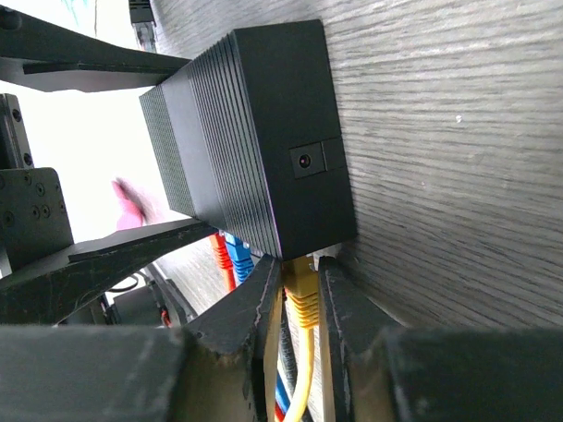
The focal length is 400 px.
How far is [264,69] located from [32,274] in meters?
0.108

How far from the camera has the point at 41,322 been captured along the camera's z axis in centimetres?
14.0

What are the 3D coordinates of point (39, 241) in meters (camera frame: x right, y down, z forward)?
(-0.102, 0.013, 0.175)

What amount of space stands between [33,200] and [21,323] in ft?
0.207

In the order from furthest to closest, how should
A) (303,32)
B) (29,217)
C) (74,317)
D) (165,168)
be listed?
(74,317) > (165,168) > (29,217) > (303,32)

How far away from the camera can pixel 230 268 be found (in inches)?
8.49

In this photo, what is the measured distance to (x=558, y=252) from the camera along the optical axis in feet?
0.237

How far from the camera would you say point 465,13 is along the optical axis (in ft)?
0.247

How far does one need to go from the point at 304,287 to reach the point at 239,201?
0.037 m

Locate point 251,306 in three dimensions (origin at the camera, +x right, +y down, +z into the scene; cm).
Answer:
(-0.7, 2.2, 9.3)

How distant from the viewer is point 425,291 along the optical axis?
4.24 inches

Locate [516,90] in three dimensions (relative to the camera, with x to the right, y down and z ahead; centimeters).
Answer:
(4.4, -2.2, 7.1)

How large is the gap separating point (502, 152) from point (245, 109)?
0.216 ft

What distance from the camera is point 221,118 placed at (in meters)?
0.129

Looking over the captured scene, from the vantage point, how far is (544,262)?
0.075 meters

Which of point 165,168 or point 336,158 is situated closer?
point 336,158

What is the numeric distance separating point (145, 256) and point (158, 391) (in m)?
0.143

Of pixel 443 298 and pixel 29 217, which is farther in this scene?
pixel 29 217

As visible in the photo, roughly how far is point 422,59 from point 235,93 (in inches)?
2.05

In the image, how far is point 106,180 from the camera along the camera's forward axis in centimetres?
78.5

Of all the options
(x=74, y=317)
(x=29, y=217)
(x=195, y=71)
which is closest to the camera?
(x=195, y=71)

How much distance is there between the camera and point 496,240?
0.084 m
